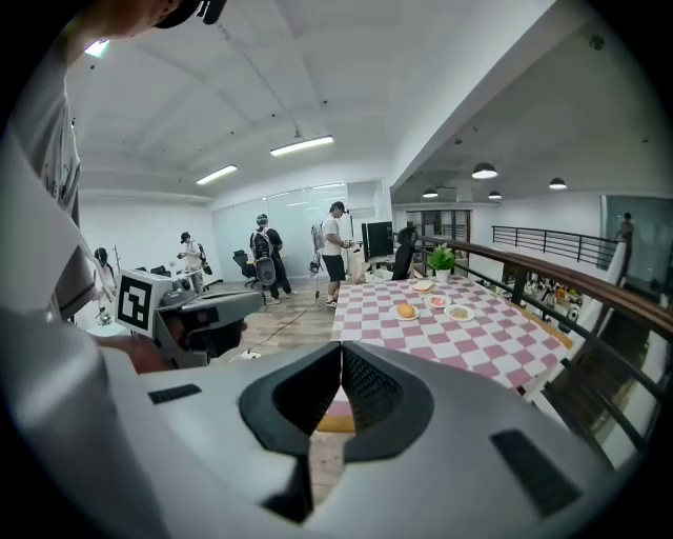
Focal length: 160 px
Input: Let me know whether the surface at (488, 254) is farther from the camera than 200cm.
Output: no
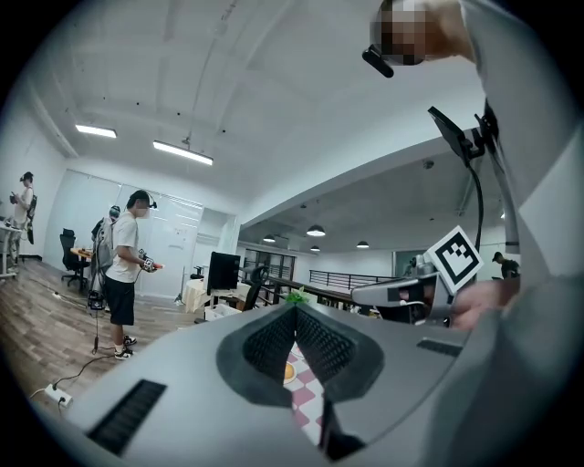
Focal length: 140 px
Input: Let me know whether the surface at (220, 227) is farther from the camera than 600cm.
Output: no
